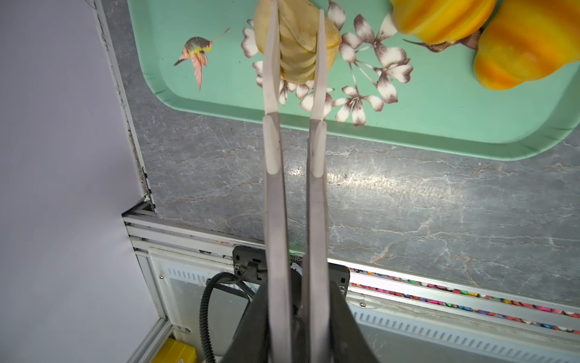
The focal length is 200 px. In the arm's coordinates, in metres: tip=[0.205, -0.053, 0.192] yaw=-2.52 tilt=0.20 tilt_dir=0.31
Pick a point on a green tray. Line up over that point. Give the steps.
Green tray: at (448, 115)
Spot straight below the gripper: (318, 161)
Error right in the picture ~ 0.132 m
Error up in the picture ~ 0.057 m
Picture right, in the arm's axes = (cos(yaw), sin(yaw)) = (cos(-2.52), sin(-2.52)) = (-0.813, -0.582)
Picture up, in the arm's axes = (-sin(yaw), cos(yaw)) = (0.582, -0.813)
Move = error right * picture right + error up * picture up = 0.132 * (-0.813, -0.582) + 0.057 * (0.582, -0.813) = (-0.074, -0.123) m
Goal = tip + move = (0.205, -0.053) + (-0.074, -0.123) = (0.131, -0.176) m
Length of the move = sqrt((-0.074)**2 + (-0.123)**2) = 0.144 m
Lined up before the move (within 0.02 m)? 0.144 >= 0.02, so no
